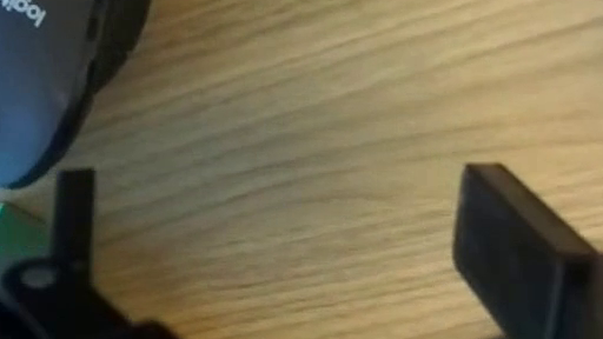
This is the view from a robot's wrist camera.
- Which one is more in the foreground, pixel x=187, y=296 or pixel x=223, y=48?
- It looks like pixel x=223, y=48 is nearer.
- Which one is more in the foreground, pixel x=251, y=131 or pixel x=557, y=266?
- It looks like pixel x=557, y=266 is nearer.
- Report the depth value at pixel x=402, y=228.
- It's 279 millimeters away.
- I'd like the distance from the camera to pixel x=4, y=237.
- Somewhere near 263 millimeters.
